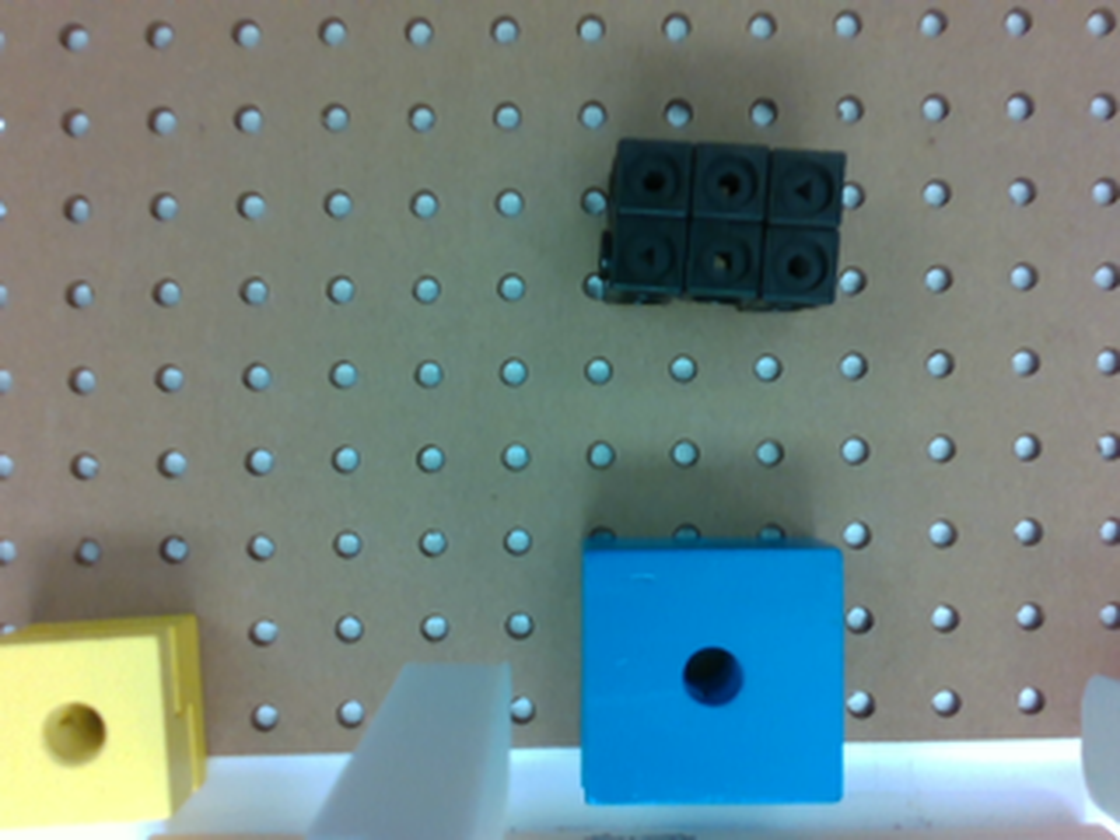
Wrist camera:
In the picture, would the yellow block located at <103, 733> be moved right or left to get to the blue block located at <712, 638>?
Right.
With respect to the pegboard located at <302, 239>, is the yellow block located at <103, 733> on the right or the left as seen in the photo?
Left.
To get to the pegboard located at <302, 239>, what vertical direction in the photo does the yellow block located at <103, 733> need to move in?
Up.
